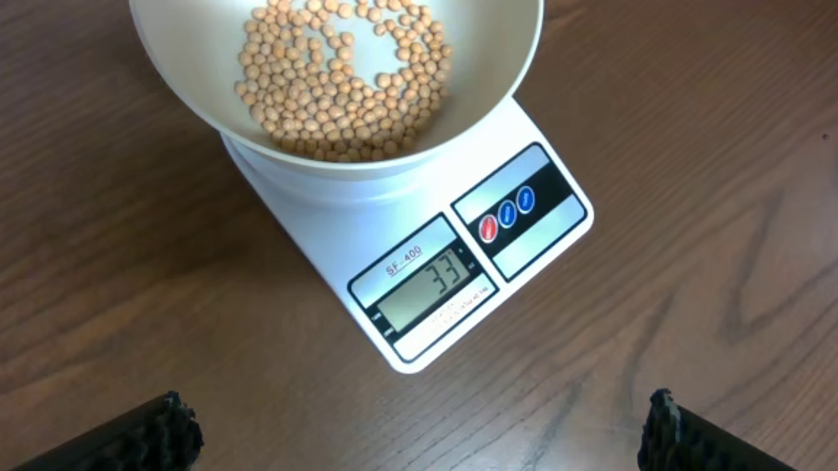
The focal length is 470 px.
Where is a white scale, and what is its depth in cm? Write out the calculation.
Location: (427, 240)
Edge pixels: (311, 262), (516, 105)
Span in pixels = √((516 − 311)² + (262 − 105)²) = 258 px
Actual span ≈ 15.1 cm
Distance = focal length × actual span ÷ span in pixels = 470 × 15.1 ÷ 258 = 27.5 cm
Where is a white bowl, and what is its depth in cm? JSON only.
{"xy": [192, 34], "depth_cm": 20.8}
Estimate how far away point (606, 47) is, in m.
0.321
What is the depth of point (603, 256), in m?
0.296
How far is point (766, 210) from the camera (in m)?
0.317
